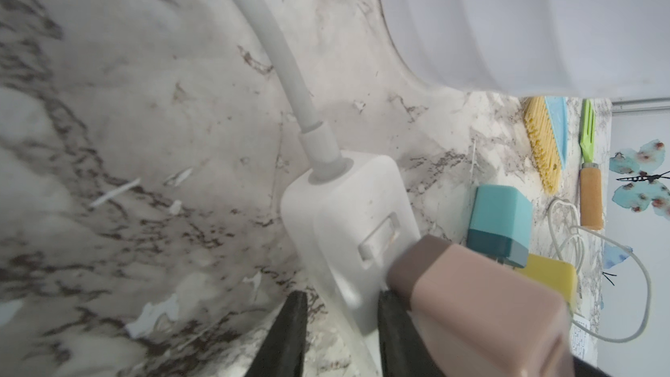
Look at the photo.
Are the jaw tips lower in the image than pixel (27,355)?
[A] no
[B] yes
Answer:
A
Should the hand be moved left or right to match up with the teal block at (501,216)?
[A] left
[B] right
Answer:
B
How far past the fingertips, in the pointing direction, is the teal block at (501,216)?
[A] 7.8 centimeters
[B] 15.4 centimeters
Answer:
A
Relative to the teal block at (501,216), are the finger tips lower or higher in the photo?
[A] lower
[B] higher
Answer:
A
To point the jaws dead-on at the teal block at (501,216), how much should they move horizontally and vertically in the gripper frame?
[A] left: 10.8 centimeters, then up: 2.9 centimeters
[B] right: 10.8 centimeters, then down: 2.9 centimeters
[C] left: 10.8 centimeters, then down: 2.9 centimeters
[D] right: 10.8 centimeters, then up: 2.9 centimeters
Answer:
B
